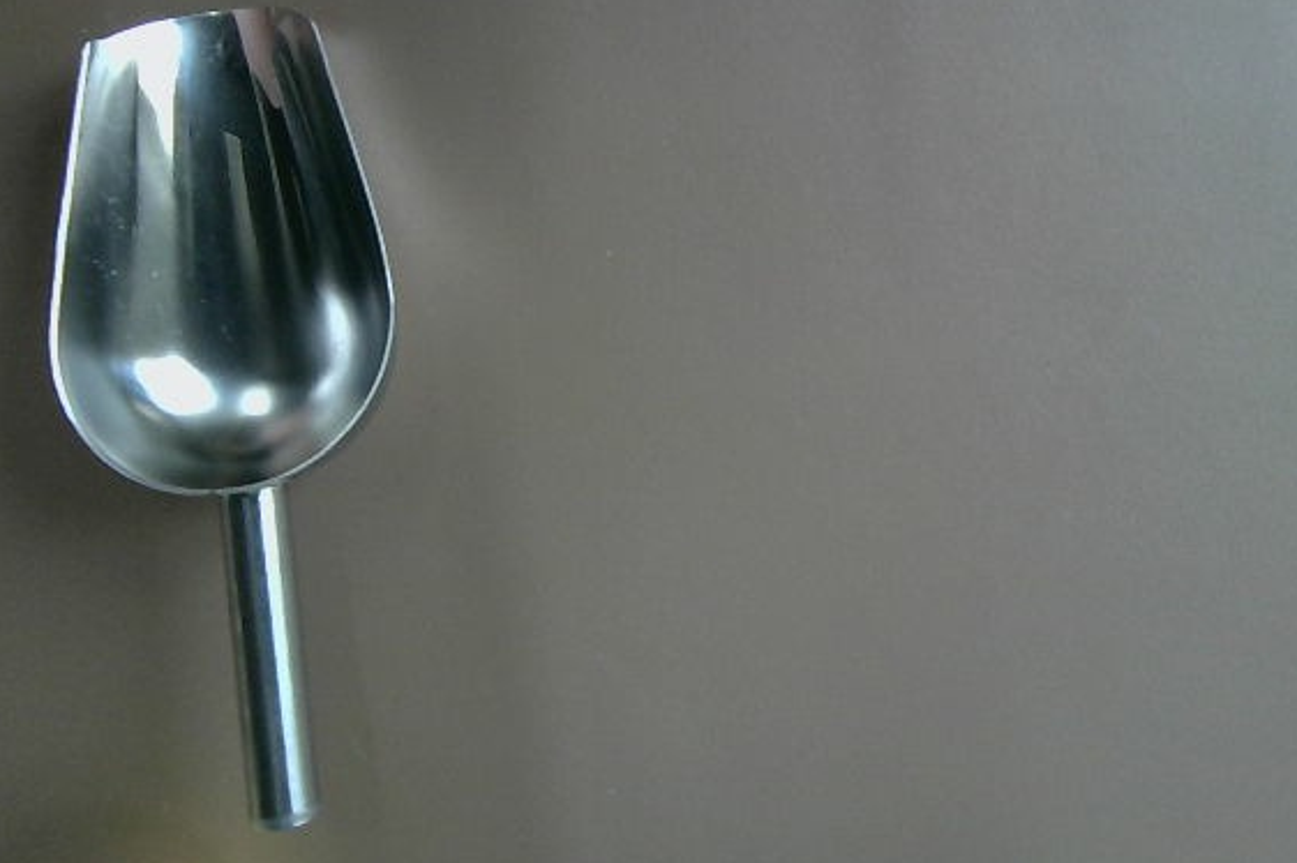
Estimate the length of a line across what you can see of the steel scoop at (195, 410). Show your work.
Actual span ≈ 8.1 cm
Edge pixels: (61, 399), (353, 425)
Span in the image = sqrt((353 - 61)^2 + (425 - 399)^2) = 293 px
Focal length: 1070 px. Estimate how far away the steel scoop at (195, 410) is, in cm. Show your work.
Distance = focal length * actual span / span in the image = 1070 * 8.1 / 293 = 29.6 cm
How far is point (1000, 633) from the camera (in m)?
0.36
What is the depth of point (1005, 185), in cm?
34.6
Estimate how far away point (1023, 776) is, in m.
0.36
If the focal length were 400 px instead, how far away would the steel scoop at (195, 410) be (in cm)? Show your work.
Distance = focal length * actual span / span in the image = 400 * 8.1 / 293 = 11.1 cm
